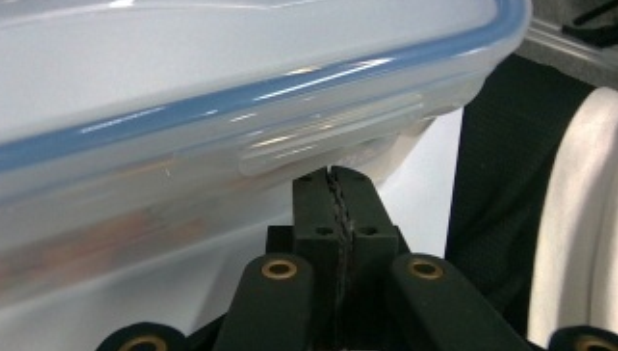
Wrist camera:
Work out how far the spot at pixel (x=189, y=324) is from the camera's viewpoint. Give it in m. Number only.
0.122

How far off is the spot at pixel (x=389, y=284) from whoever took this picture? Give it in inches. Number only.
2.9

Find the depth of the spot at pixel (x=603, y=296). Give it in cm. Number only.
17.1

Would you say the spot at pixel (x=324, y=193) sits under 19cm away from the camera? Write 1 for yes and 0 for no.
1

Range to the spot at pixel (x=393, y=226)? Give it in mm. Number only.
84

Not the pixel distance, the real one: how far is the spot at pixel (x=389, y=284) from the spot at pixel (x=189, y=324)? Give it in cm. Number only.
7.4

